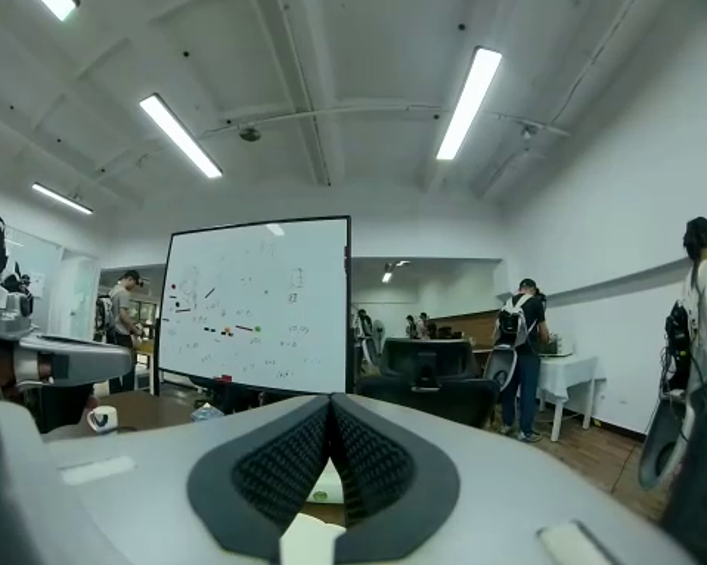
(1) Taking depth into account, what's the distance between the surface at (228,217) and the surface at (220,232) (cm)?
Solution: 266.4
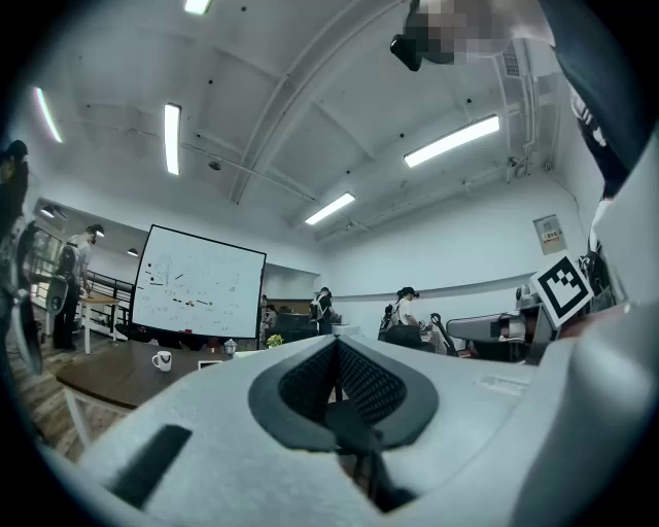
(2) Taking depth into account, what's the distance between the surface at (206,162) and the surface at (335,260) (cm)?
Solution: 386.5
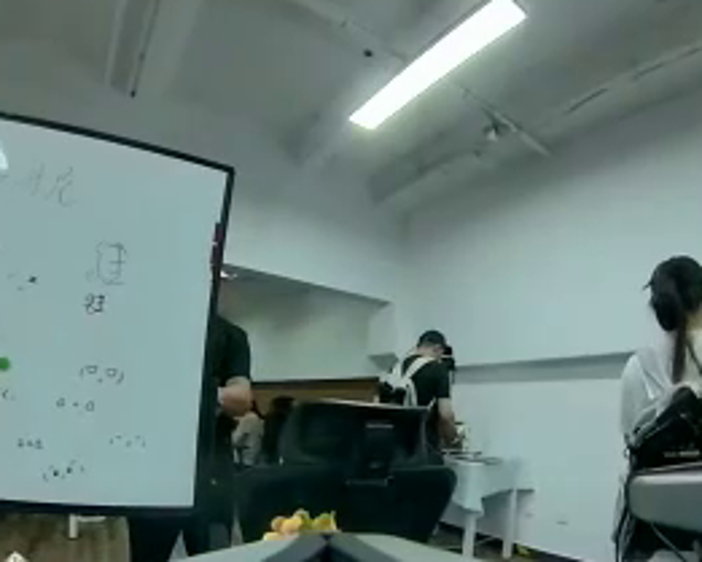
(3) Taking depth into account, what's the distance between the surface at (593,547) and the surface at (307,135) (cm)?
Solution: 388.0
